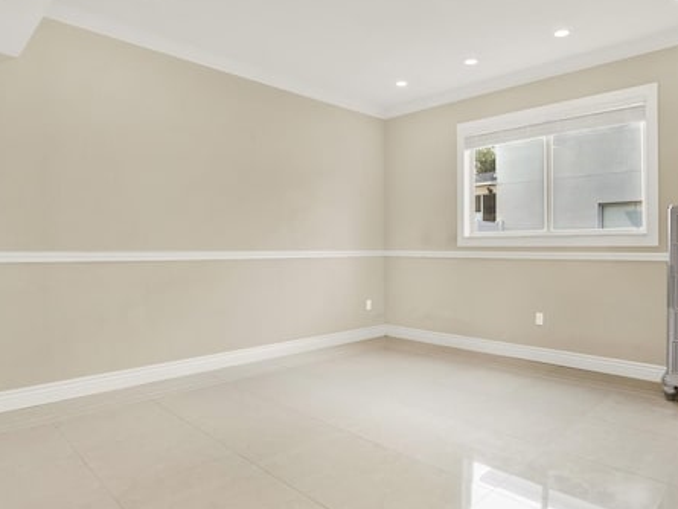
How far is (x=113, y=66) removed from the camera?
365 centimetres

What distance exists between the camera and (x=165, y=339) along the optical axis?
3926 millimetres

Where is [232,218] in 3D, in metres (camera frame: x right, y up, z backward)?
(-0.94, 0.32, -4.33)

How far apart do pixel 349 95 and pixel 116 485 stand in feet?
13.8

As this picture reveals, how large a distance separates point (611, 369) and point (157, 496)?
11.3 feet

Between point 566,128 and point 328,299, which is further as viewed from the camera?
point 328,299

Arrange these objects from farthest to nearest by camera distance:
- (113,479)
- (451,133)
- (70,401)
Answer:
(451,133), (70,401), (113,479)

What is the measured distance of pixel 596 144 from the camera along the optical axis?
3.96m

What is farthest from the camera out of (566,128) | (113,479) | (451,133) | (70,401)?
(451,133)

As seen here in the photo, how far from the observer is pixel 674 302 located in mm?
3109

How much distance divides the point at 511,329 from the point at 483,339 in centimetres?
33

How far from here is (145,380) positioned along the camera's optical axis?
379 centimetres

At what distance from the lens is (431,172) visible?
17.0 ft

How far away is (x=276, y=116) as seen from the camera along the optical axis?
15.2ft

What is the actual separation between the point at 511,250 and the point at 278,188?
7.76 feet

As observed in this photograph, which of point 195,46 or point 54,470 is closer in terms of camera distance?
point 54,470

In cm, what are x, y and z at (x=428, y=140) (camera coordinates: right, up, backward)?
(103, 128, -522)

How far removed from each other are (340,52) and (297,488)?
3344mm

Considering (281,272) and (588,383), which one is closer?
(588,383)

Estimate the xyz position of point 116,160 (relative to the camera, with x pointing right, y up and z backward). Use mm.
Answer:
(-1634, 700, -3674)

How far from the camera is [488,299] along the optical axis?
4.64m

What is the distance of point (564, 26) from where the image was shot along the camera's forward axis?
3.34 metres

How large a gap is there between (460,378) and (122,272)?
9.11ft
